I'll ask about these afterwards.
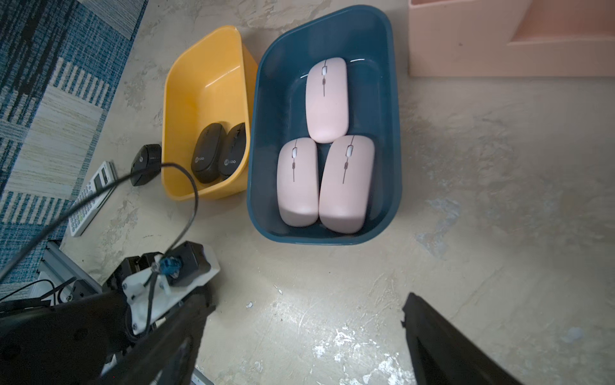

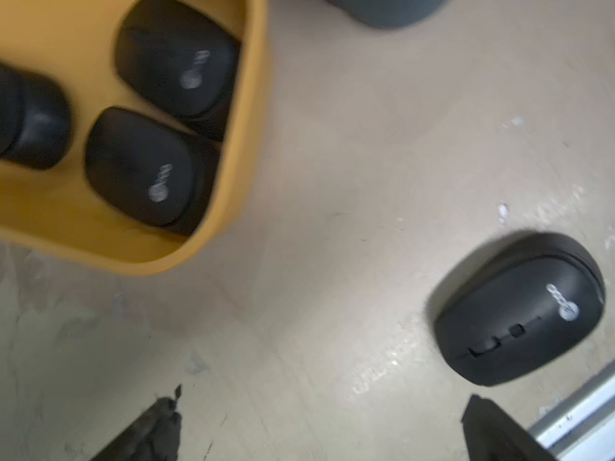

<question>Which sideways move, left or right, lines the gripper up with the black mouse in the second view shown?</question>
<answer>Right.</answer>
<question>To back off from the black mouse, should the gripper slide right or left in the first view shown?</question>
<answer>Right.</answer>
